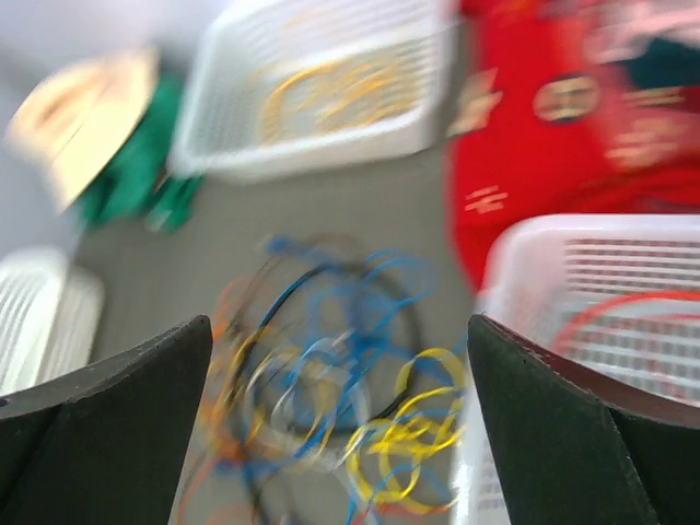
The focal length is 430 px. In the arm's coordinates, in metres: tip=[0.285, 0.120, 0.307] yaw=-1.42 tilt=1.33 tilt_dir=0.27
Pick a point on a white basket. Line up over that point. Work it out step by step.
White basket: pixel (555, 265)
Where the gripper would land: (485, 408)
Gap right in the picture ≈ 0.078 m
Gap up in the picture ≈ 0.095 m
Picture right, in the arm's axes = (cos(yaw), sin(yaw)) = (cos(-1.42), sin(-1.42)) = (0.150, -0.989)
Picture up, in the arm's axes = (-sin(yaw), cos(yaw)) = (0.989, 0.150)
Move = gap right * picture right + gap up * picture up = 0.078 * (0.150, -0.989) + 0.095 * (0.989, 0.150) = (0.106, -0.063) m
New position = tip + move = (0.285, 0.120) + (0.106, -0.063) = (0.391, 0.057) m
Distance to move = sqrt(0.106^2 + (-0.063)^2) = 0.123 m
Lined up already (within 0.02 m)? 0.123 >= 0.02, so no
